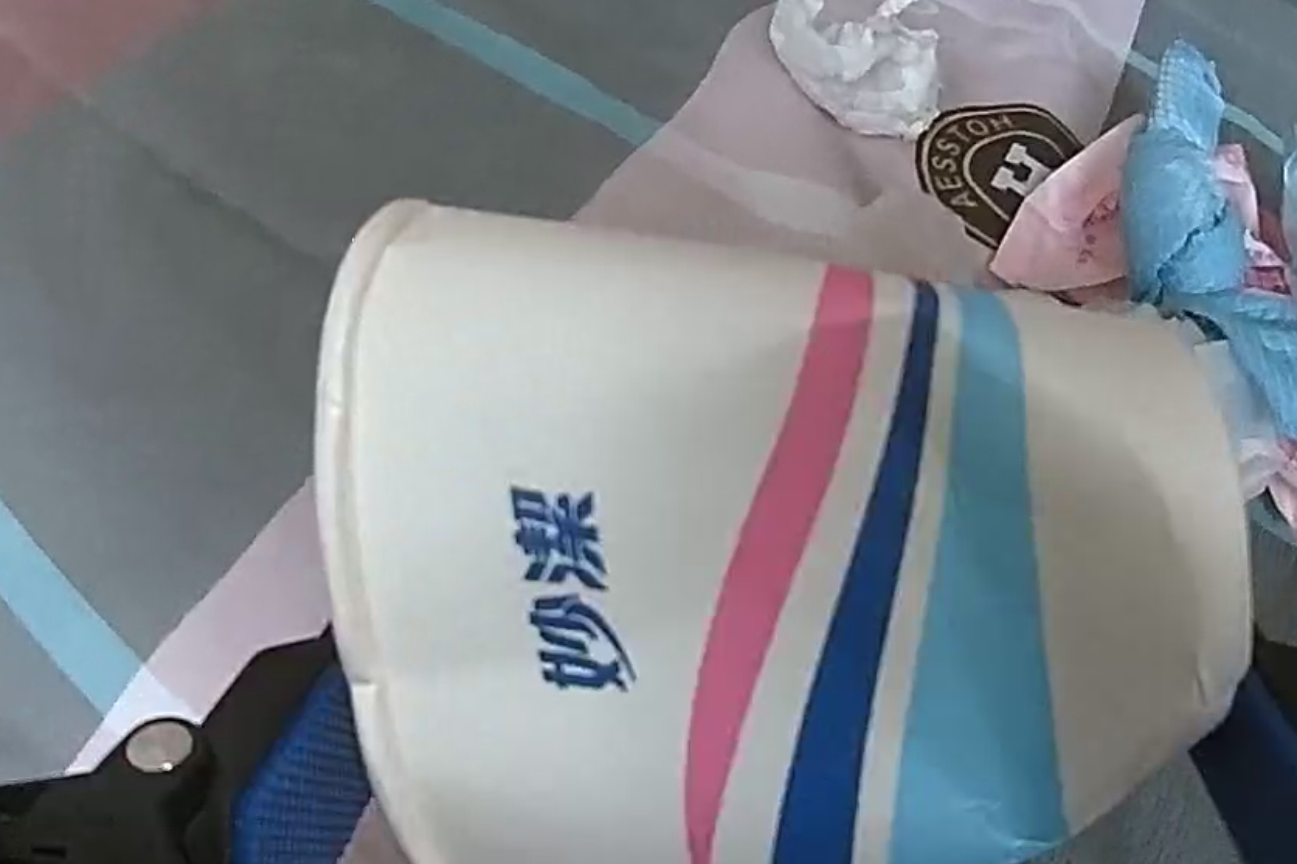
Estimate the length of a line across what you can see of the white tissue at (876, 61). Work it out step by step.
Physical span: about 5.6 cm
Edges: (769, 40), (941, 75)
Span in pixels = sqrt((941 - 769)^2 + (75 - 40)^2) = 176 px
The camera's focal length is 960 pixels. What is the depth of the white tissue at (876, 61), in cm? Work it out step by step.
Distance from the camera = focal length * physical span / span in pixels = 960 * 5.6 / 176 = 30.5 cm
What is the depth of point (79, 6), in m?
0.25
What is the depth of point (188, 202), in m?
0.22
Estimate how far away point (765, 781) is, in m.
0.08
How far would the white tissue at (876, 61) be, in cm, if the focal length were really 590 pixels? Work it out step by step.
Distance from the camera = focal length * physical span / span in pixels = 590 * 5.6 / 176 = 18.8 cm
